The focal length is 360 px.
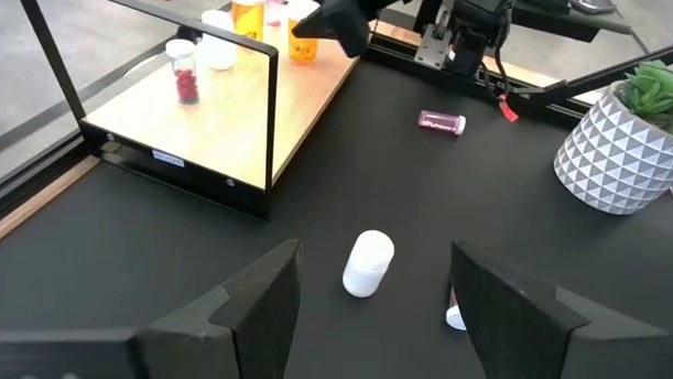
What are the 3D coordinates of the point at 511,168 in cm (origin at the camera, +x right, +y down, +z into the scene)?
(24.6, -3.0, 49.3)

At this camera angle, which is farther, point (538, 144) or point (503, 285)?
point (538, 144)

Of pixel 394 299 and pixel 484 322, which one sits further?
pixel 394 299

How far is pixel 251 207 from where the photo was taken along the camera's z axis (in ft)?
1.167

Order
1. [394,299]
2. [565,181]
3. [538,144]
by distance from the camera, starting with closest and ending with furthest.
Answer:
1. [394,299]
2. [565,181]
3. [538,144]

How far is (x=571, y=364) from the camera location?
0.056 m

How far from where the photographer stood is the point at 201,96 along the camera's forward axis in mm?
406

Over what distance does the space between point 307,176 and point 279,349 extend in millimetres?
338

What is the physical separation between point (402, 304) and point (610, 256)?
0.278 meters

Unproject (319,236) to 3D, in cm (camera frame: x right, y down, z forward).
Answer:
(-1.6, 4.7, 36.2)

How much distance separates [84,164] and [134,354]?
413 millimetres

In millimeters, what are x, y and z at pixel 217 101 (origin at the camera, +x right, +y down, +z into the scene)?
(-134, -99, 405)

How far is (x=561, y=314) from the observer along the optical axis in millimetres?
61

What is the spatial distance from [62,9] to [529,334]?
2931mm

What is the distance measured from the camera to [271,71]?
0.240 metres

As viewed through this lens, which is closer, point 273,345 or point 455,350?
point 273,345

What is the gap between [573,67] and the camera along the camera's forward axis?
9.168 feet

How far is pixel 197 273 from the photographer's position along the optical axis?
313mm

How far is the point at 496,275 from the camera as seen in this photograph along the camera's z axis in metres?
0.078

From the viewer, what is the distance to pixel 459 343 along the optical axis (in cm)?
30.8

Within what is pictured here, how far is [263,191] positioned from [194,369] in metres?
0.290

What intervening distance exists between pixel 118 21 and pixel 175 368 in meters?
2.744

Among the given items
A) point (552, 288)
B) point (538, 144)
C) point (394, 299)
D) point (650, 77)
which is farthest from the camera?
point (538, 144)
